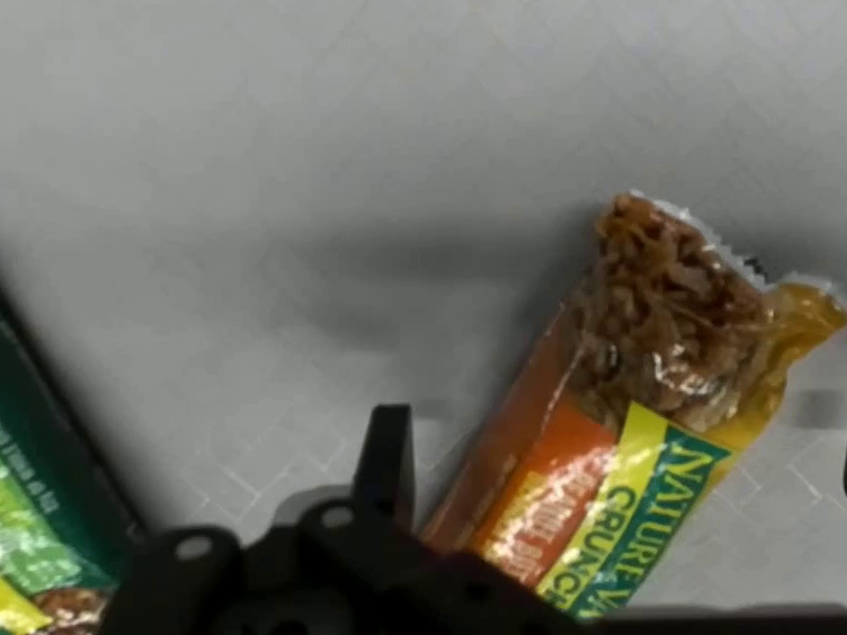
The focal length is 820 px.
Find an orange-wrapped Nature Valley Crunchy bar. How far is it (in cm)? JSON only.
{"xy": [646, 390], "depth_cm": 14.2}
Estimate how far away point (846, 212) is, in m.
0.159
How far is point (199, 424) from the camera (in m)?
0.178
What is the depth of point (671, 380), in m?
0.142
